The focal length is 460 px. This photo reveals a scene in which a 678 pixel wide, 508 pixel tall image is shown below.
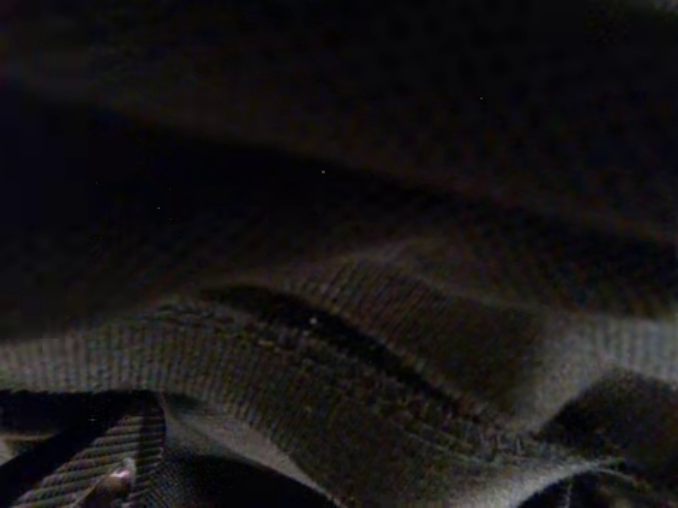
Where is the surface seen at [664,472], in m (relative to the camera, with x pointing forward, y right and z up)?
(0.064, 0.048, -0.032)

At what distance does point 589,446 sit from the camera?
72mm

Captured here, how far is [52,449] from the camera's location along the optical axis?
6.9cm

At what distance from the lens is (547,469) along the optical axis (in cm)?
7.3

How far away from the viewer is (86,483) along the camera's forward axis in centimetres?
7.4

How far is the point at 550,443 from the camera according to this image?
0.239 ft

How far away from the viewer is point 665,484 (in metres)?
0.063

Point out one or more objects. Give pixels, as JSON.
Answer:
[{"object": "stitched hem", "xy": [329, 409]}]

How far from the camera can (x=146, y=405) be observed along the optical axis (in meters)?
0.092

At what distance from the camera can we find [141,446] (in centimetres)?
9.0

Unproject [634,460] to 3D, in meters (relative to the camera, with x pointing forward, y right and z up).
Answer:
(0.068, 0.046, -0.032)
